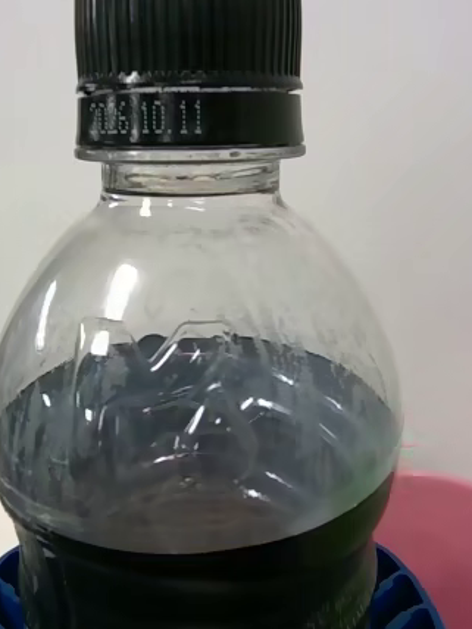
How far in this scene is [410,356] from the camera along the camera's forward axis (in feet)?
1.357

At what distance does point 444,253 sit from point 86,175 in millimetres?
382

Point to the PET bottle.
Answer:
(193, 472)

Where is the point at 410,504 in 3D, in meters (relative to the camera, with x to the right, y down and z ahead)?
(0.106, 0.116, 0.350)

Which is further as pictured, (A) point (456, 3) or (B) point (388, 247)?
(B) point (388, 247)

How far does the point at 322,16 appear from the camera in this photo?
38.0 centimetres

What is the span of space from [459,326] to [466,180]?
93 mm

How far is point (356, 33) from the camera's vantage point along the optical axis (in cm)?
36.9

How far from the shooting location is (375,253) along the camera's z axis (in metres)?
0.407

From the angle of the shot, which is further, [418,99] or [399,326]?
[399,326]

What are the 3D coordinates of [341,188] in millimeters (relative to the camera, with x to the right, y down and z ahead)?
(72, -85, 409)

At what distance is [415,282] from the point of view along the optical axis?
0.394 m

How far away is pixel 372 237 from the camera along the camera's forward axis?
405 millimetres

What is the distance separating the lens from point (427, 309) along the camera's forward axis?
39.5 centimetres

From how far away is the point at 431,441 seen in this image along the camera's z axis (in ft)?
1.401

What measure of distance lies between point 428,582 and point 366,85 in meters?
0.313

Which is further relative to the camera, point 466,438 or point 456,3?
point 466,438

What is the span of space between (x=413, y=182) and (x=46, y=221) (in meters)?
0.459
